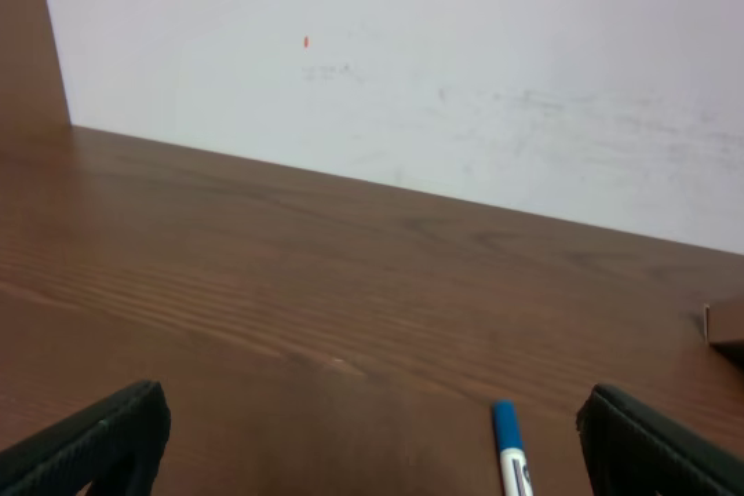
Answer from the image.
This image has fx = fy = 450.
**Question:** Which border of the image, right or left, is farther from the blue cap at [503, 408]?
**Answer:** left

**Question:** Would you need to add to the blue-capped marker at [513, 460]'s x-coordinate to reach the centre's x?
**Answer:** no

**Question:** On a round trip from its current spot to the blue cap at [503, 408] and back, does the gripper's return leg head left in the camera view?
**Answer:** yes

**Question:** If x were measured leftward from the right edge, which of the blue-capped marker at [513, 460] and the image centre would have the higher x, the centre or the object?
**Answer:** the centre

